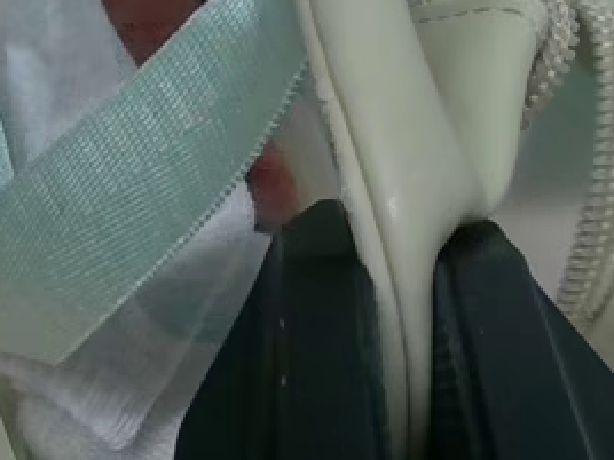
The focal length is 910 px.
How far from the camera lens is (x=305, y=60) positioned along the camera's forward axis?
92 mm

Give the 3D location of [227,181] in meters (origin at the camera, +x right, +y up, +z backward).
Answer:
(-0.009, 0.006, -0.104)

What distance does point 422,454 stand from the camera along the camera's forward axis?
0.249 ft

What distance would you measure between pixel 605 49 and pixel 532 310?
0.113 ft

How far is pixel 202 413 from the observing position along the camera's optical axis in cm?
6.6

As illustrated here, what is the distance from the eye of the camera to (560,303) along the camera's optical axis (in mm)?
90

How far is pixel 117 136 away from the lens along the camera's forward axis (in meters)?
0.107

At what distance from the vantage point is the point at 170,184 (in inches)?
4.23

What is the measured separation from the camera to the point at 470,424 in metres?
0.065

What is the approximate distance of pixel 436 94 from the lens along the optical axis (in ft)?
0.278

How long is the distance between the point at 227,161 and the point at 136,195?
0.014 meters

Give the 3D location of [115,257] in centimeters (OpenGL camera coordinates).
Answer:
(-2.4, -0.3, -11.5)

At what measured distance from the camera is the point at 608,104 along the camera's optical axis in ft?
0.298

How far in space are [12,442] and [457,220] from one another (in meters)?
0.151

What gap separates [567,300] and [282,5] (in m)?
0.041

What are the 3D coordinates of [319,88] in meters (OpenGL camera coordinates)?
(0.001, 0.013, -0.083)
